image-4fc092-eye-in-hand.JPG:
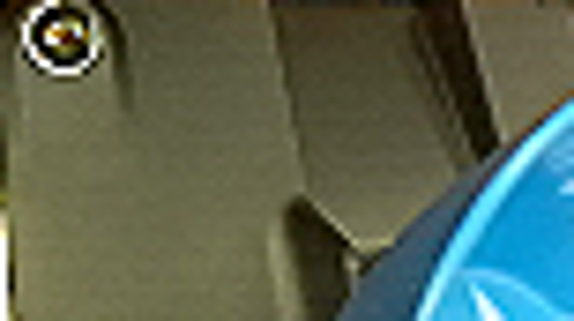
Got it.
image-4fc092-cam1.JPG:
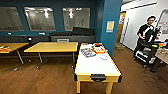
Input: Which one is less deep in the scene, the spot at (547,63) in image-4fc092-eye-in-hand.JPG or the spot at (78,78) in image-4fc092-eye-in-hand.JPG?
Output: spot at (78,78) in image-4fc092-eye-in-hand.JPG
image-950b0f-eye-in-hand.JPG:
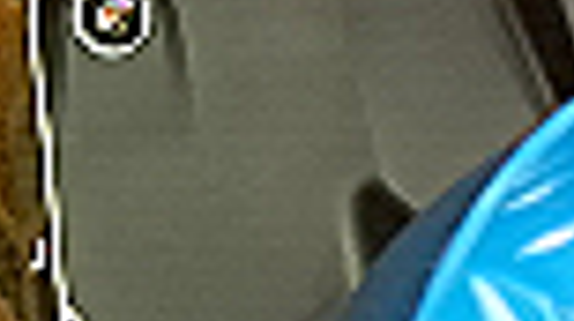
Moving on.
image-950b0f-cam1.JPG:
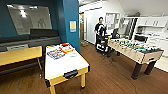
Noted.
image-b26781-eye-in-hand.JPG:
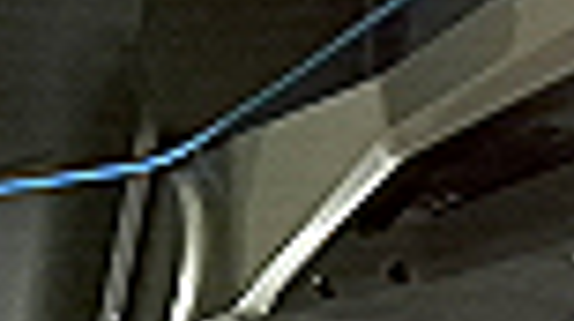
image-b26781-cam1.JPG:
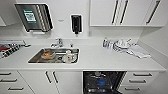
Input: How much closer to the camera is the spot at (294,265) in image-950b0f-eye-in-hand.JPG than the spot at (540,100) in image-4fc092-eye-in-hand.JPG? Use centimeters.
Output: 20
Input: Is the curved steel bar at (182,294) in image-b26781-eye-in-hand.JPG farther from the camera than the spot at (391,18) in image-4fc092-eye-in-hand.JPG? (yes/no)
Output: no
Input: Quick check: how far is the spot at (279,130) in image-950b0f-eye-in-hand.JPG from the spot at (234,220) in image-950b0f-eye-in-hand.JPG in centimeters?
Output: 7
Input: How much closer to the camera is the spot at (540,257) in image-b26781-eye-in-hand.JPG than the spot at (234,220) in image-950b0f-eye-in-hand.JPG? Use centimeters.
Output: 25
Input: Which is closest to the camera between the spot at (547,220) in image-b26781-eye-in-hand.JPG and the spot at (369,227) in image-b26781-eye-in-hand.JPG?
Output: spot at (547,220) in image-b26781-eye-in-hand.JPG
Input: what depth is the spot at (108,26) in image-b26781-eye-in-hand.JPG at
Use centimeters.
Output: 36
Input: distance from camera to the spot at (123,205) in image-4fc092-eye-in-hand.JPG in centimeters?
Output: 45
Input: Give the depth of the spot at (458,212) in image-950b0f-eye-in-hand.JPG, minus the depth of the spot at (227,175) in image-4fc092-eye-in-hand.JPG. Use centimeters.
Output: -35
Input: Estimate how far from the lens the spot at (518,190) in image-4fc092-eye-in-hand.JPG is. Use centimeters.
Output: 16
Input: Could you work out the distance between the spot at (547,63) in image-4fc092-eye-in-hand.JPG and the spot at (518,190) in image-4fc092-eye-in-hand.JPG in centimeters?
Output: 54
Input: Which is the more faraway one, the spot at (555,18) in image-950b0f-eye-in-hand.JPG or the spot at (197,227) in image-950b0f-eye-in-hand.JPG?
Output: spot at (555,18) in image-950b0f-eye-in-hand.JPG
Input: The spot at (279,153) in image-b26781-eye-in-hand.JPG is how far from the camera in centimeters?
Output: 27
